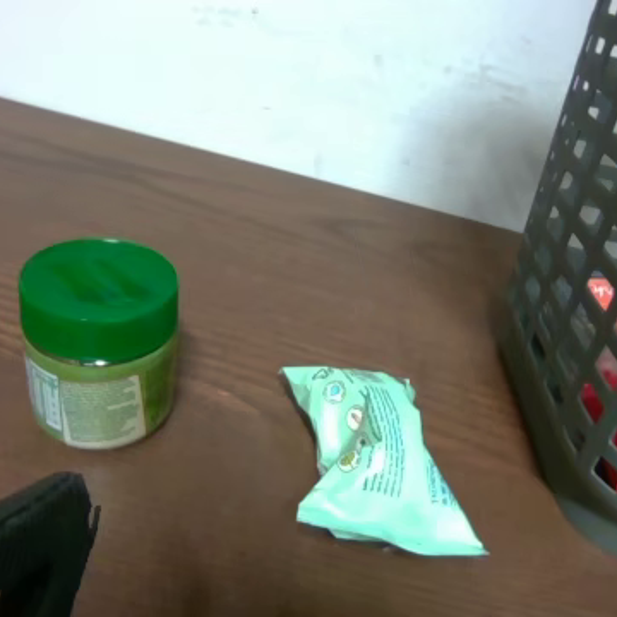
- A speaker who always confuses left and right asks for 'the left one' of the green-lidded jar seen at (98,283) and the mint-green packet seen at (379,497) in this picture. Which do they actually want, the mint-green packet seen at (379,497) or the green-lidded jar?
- The mint-green packet.
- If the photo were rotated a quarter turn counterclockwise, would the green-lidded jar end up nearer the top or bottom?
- Bottom.
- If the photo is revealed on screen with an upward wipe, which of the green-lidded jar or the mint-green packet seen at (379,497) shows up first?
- The mint-green packet.
